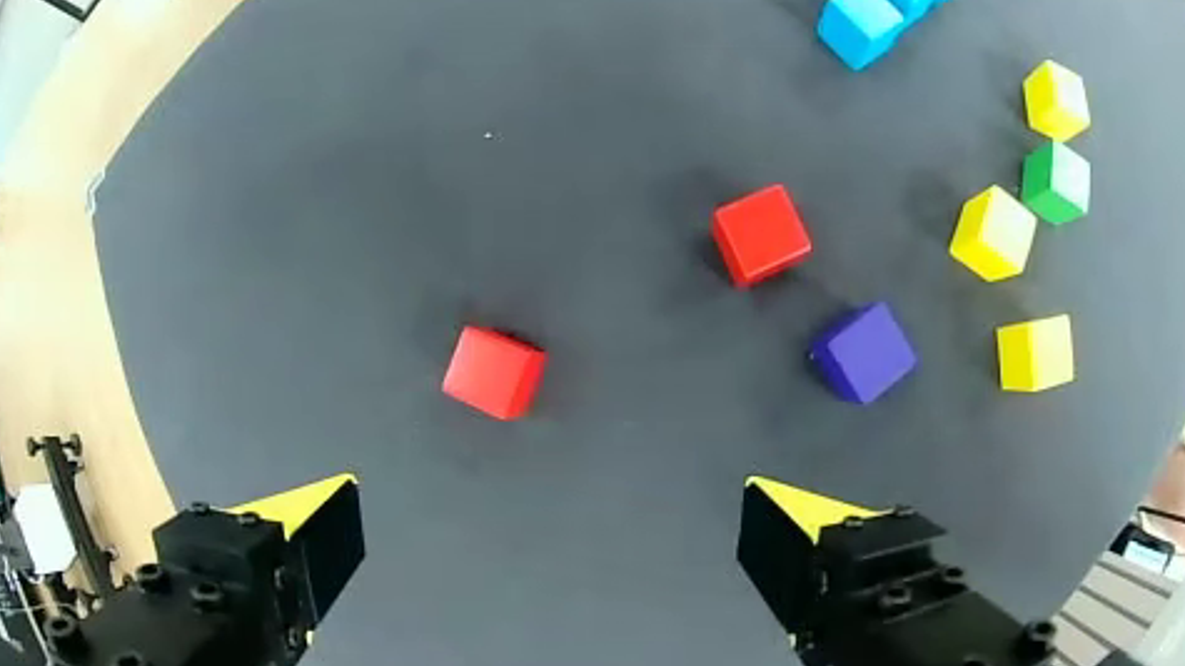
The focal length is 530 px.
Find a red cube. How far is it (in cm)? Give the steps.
Position in the image: (492, 375)
Edges: (480, 410), (508, 335)
Apparent span = sqrt((508 - 480)**2 + (410 - 335)**2) = 80 px
Real span ~ 3.3 cm
Depth = focal length * real span / apparent span = 530 * 3.3 / 80 = 21.9 cm
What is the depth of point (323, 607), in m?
0.08
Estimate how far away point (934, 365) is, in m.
0.19
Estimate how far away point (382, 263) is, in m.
0.26
